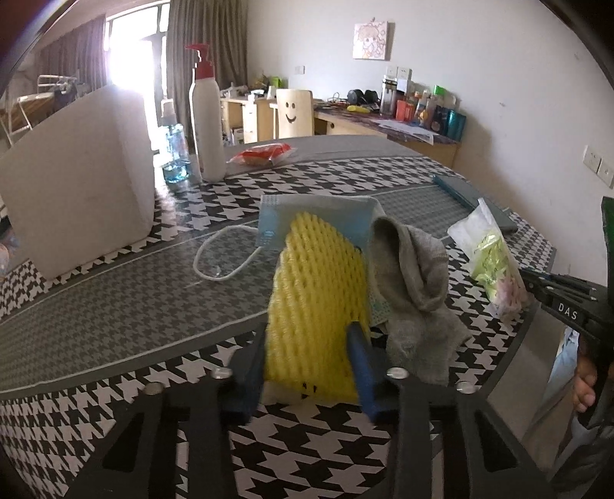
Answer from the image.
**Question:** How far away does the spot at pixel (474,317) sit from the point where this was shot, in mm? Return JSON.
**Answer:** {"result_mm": 157}

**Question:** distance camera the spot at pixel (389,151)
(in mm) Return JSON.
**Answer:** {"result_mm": 466}

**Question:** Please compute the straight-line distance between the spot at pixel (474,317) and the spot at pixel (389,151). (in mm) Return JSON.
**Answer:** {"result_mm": 434}

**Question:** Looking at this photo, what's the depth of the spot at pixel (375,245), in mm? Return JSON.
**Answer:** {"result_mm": 137}

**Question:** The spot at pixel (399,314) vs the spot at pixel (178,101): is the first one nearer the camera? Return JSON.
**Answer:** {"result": true}

